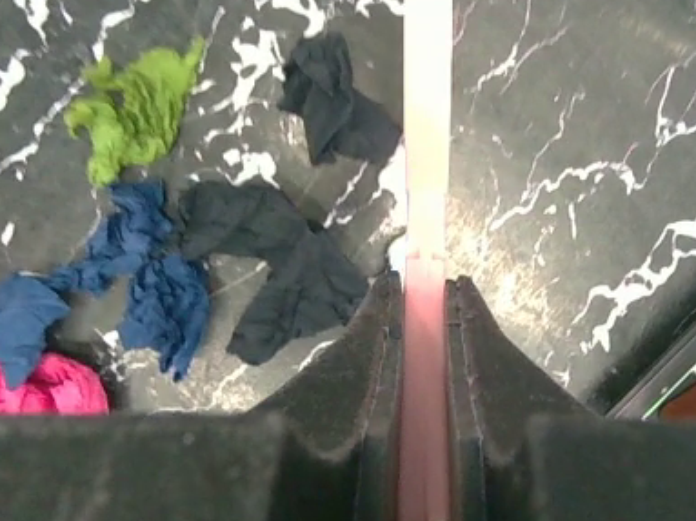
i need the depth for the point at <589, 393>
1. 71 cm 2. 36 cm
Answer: 2
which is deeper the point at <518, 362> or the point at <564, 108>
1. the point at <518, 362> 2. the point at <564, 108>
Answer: 2
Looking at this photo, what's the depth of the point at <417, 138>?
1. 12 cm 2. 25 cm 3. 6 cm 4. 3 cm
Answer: 1
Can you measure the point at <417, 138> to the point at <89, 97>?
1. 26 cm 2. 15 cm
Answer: 1
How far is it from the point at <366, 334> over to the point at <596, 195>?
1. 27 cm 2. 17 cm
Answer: 1
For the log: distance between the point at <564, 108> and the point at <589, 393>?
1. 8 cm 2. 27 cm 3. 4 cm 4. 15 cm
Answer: 4
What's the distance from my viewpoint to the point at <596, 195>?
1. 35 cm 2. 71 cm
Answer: 1
